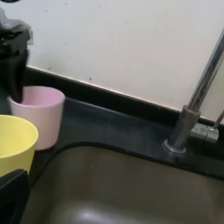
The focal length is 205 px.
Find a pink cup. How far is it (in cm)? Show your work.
Position in the image: (42, 115)
Opposite edges: (26, 86), (58, 134)
Span in the image = √((58 - 26)² + (134 - 86)²) = 58 px
Real span ≈ 8.9 cm
Distance = focal length × real span / span in the image = 205 × 8.9 / 58 = 31.5 cm
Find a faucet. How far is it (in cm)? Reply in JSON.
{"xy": [203, 93], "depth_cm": 39.8}
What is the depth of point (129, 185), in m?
0.425
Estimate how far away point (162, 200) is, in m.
0.432
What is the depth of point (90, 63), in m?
0.496
